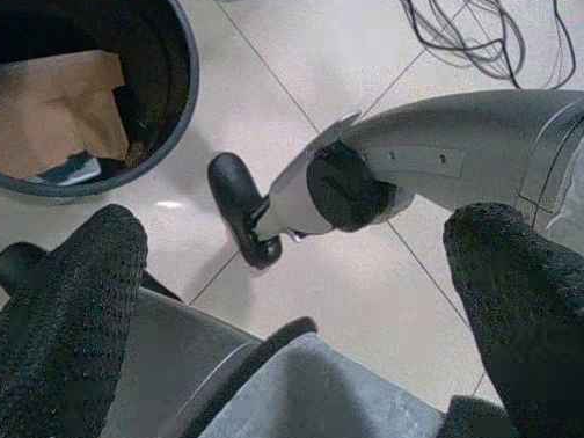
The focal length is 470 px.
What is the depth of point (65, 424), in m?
0.065
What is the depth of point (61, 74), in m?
0.590
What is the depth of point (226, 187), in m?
0.709
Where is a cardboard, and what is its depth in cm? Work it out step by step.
Pixel: (37, 111)
Opposite edges: (34, 60), (53, 166)
Span in the image = √((53 - 34)² + (166 - 60)²) = 108 px
Physical span ≈ 13.6 cm
Distance = focal length · physical span / span in the image = 470 · 13.6 / 108 = 59.2 cm
